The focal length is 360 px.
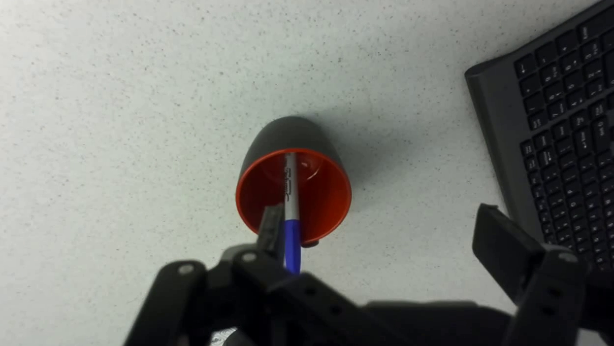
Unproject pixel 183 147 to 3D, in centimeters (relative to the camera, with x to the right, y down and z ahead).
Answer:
(-11.7, -2.5, 34.3)

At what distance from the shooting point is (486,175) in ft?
1.238

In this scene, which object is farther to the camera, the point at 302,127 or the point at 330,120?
the point at 330,120

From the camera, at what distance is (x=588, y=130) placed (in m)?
0.342

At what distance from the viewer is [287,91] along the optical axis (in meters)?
0.322

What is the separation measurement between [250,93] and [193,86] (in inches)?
1.92

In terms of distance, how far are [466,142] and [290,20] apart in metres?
0.205

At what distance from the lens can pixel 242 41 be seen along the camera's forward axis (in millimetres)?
299

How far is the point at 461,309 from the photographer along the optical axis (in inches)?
3.74

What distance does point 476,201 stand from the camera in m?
0.393

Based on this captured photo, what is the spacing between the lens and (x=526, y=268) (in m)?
0.125

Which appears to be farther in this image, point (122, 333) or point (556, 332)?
point (122, 333)

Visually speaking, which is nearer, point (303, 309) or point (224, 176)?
point (303, 309)

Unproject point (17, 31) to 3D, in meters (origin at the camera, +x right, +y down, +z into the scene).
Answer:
(-0.227, -0.111, 0.285)

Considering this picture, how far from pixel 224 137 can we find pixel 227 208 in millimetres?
83

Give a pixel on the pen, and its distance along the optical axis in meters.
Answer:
[292,233], 0.285 meters

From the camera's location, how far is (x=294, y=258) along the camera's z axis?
278 millimetres

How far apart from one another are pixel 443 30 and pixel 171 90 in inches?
9.37
